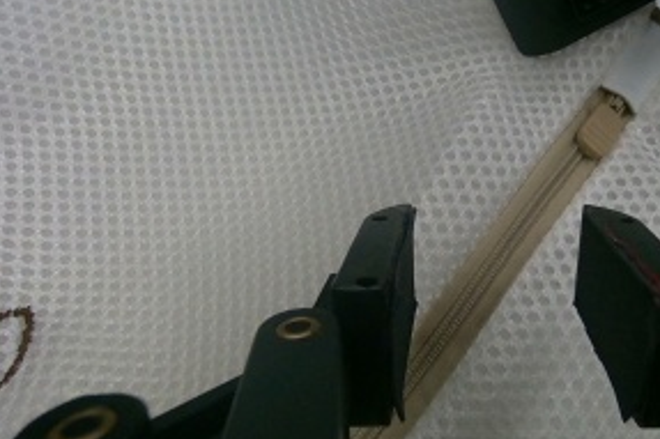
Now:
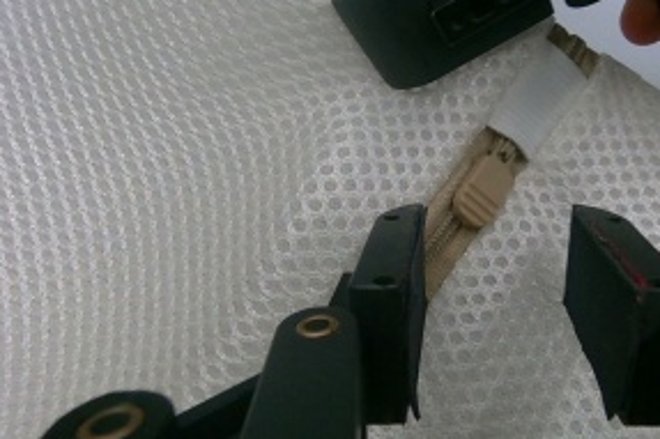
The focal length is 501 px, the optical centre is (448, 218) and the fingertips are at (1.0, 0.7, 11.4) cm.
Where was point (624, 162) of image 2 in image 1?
out of view
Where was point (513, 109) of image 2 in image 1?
[622, 71]
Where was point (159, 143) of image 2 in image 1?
[334, 94]
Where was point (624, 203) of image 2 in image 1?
out of view
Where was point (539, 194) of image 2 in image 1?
[646, 138]
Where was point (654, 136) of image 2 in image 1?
out of view
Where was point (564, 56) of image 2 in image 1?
out of view
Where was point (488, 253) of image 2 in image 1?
[598, 189]
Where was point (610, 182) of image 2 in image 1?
out of view
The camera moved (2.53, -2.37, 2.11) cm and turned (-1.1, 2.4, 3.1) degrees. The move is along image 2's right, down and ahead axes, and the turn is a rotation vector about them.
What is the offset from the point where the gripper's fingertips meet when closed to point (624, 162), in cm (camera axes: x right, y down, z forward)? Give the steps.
In image 1: out of view, so can't triangulate
Depth by eye ≈ 12.3 cm
Right of the camera = (x − centre x) × depth / focal length = (624 − 448) × 12.3 / 501 = 4.3 cm
Down from the camera = (y − centre y) × depth / focal length = (162 − 218) × 12.3 / 501 = -1.4 cm
Offset = (right, down, depth) − fingertips = (4.3, -1.4, 12.3) − (1.0, 0.7, 11.4) = (3.3, -2.1, 0.9) cm
Between the fingers? no
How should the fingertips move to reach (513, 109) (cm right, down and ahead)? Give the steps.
In image 1: (622, 71)
Lens distortion: small
Corrected for the turn = (622, 71) rotated by (1.1, -2.4, -3.1) degrees = (591, 54)
Parallax in x = 591 − 513 = 78 px
Pixels from centre = 591 − 448 = 143 px
Depth = (focal length × move right − pixels from centre × move ahead) / parallax = (501 × 2.53 − 143 × 2.11) / 78 = (1267.53 − 301.73) / 78 = 965.8 / 78 = 12.4 cm
Right of the camera = (x − centre x) × depth / focal length = (513 − 448) × 12.4 / 501 = 1.6 cm
Down from the camera = (y − centre y) × depth / focal length = (109 − 218) × 12.4 / 501 = -2.7 cm
Offset = (right, down, depth) − fingertips = (1.6, -2.7, 12.4) − (1.0, 0.7, 11.4) = (0.6, -3.4, 1.0) cm
Between the fingers? no
